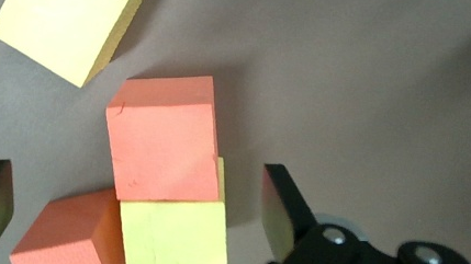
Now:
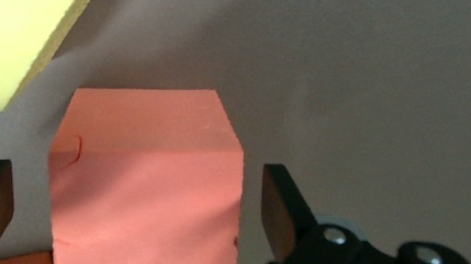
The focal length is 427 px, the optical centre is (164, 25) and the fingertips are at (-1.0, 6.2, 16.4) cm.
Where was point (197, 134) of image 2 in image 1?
[189, 97]
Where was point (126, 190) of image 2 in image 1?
[149, 129]
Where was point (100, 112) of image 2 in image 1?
[137, 90]
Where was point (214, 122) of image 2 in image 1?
[202, 91]
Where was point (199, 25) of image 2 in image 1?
[196, 36]
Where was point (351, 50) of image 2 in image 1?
[296, 44]
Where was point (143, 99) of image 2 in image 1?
[164, 83]
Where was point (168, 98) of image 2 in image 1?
[178, 81]
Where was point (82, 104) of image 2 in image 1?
[128, 87]
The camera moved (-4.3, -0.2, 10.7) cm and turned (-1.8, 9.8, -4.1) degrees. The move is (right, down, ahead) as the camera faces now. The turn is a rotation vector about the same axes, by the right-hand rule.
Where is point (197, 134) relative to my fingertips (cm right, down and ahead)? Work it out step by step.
Same point in image 1: (189, 97)
Lens distortion: small
Without the rotation = (189, 97) rotated by (1.8, -9.8, 4.1) degrees = (111, 83)
Parallax in x = 111 - 197 = -86 px
Pixels from centre = 111 - 164 = -53 px
Depth = (focal length × move right - pixels from centre × move ahead) / parallax = (427 × (-4.3) - (-53) × 10.7) / (-86) = (-1836.1 - (-567.1)) / (-86) = -1269 / (-86) = 14.8 cm
Right of the camera = (x - centre x) × depth / focal length = (197 - 164) × 14.8 / 427 = 1.1 cm
Down from the camera = (y - centre y) × depth / focal length = (134 - 25) × 14.8 / 427 = 3.8 cm
Offset = (right, down, depth) - fingertips = (1.1, 3.8, 14.8) - (-1.0, 6.2, 16.4) = (2.1, -2.4, -1.6) cm
Between the fingers? no
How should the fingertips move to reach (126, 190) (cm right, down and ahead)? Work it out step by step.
Same point in image 1: (149, 129)
Lens distortion: small
Without the rotation = (149, 129) rotated by (1.8, -9.8, 4.1) degrees = (68, 113)
Parallax in y = 113 - 190 = -77 px
Pixels from centre = 113 - 25 = 88 px
Depth = (focal length × move down - pixels from centre × move ahead) / parallax = (427 × (-0.2) - 88 × 10.7) / (-77) = (-85.4 - 941.6) / (-77) = -1027 / (-77) = 13.3 cm
Right of the camera = (x - centre x) × depth / focal length = (126 - 164) × 13.3 / 427 = -1.2 cm
Down from the camera = (y - centre y) × depth / focal length = (190 - 25) × 13.3 / 427 = 5.1 cm
Offset = (right, down, depth) - fingertips = (-1.2, 5.1, 13.3) - (-1.0, 6.2, 16.4) = (-0.2, -1.1, -3.1) cm
Between the fingers? maybe
